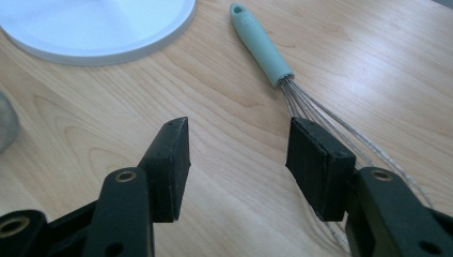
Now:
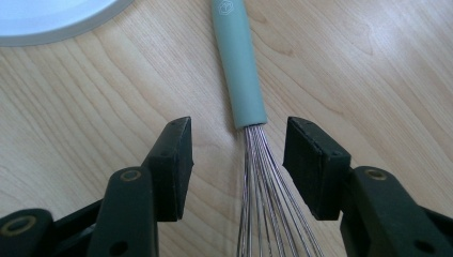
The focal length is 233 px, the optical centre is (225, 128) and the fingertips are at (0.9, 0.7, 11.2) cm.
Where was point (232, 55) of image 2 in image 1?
[258, 42]
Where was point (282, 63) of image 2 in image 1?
[290, 52]
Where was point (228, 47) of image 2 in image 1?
[254, 40]
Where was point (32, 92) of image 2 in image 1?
[126, 88]
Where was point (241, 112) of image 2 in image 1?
[273, 71]
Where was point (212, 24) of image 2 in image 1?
[236, 38]
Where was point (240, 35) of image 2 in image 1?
[260, 31]
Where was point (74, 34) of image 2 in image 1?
[149, 53]
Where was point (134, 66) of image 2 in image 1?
[191, 65]
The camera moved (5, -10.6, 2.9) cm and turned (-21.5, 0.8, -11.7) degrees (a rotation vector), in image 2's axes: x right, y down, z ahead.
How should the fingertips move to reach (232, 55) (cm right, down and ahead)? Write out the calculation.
Match in image 1: (258, 42)
Lens distortion: small
With the camera's turn undone = (258, 42) rotated by (21.5, -0.8, 11.7) degrees = (294, -67)
Disparity in y = -67 − 55 = -122 px
Pixels from centre = -67 − 128 = -195 px
Depth = (focal length × move down − pixels from centre × move ahead) ÷ disparity = (233 × (-10.6) − (-195) × 2.9) ÷ (-122) = (-2469.8 − (-565.5)) ÷ (-122) = -1904.3 ÷ (-122) = 15.6 cm
Right of the camera = (x − centre x) × depth ÷ focal length = (232 − 225) × 15.6 ÷ 233 = 0.5 cm
Down from the camera = (y − centre y) × depth ÷ focal length = (55 − 128) × 15.6 ÷ 233 = -4.9 cm
From the fingertips = (right, down, depth) − fingertips = (0.5, -4.9, 15.6) − (0.9, 0.7, 11.2) = (-0.4, -5.6, 4.4) cm
Would the fingertips close on that exact spot? no
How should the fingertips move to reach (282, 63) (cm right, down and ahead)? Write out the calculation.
Match in image 1: (290, 52)
Lens distortion: small
With the camera's turn undone = (290, 52) rotated by (21.5, -0.8, 11.7) degrees = (327, -43)
Disparity in y = -43 − 63 = -106 px
Pixels from centre = -43 − 128 = -171 px
Depth = (focal length × move down − pixels from centre × move ahead) ÷ disparity = (233 × (-10.6) − (-171) × 2.9) ÷ (-106) = (-2469.8 − (-495.9)) ÷ (-106) = -1973.9 ÷ (-106) = 18.6 cm
Right of the camera = (x − centre x) × depth ÷ focal length = (282 − 225) × 18.6 ÷ 233 = 4.6 cm
Down from the camera = (y − centre y) × depth ÷ focal length = (63 − 128) × 18.6 ÷ 233 = -5.2 cm
From the fingertips = (right, down, depth) − fingertips = (4.6, -5.2, 18.6) − (0.9, 0.7, 11.2) = (3.7, -5.9, 7.4) cm
Would the fingertips close on that exact spot? no
